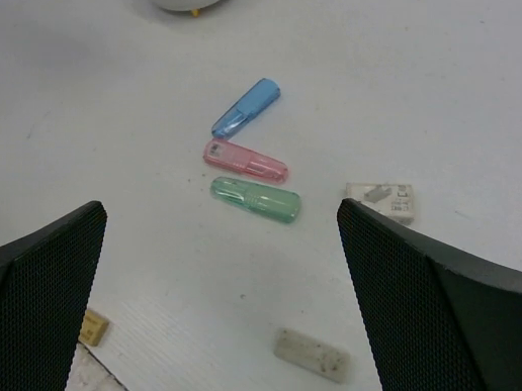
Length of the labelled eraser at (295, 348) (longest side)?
5 cm
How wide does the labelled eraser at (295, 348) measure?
2 cm
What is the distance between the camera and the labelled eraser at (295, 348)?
30 cm
